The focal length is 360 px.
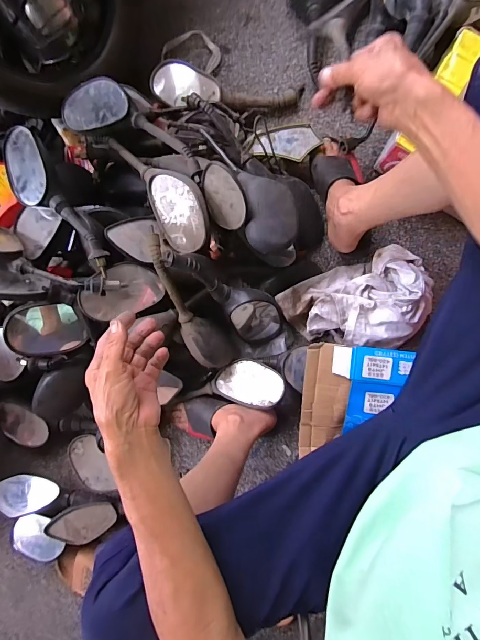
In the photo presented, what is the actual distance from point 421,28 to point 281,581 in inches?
33.66

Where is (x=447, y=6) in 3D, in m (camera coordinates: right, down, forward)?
(0.338, -0.512, 0.579)

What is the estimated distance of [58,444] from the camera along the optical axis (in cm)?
77.9

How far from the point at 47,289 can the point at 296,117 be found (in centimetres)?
56.9

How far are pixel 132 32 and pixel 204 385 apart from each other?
678 millimetres

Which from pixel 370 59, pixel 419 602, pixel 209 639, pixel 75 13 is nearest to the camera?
pixel 419 602

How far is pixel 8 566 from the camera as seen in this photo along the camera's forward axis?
861mm

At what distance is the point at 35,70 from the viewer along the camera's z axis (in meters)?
0.713

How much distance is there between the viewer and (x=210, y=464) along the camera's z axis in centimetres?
51.0

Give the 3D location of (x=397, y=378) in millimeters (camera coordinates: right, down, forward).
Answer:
(221, 82, 499)

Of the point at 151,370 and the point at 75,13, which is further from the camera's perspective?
the point at 75,13

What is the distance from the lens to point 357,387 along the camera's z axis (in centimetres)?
50.5

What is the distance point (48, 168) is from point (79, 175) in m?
0.100

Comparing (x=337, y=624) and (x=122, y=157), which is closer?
(x=337, y=624)

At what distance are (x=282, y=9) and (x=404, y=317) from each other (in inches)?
25.43

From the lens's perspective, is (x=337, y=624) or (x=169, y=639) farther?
(x=169, y=639)

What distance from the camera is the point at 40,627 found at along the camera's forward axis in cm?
85.5

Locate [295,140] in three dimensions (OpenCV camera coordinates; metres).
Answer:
(0.104, -0.335, 0.661)

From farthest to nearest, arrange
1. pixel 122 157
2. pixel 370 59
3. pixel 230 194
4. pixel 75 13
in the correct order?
pixel 75 13
pixel 122 157
pixel 230 194
pixel 370 59

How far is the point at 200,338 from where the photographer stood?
2.025 ft

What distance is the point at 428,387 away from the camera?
15.59 inches

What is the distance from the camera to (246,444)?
1.942 ft

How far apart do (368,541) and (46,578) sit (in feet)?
2.833
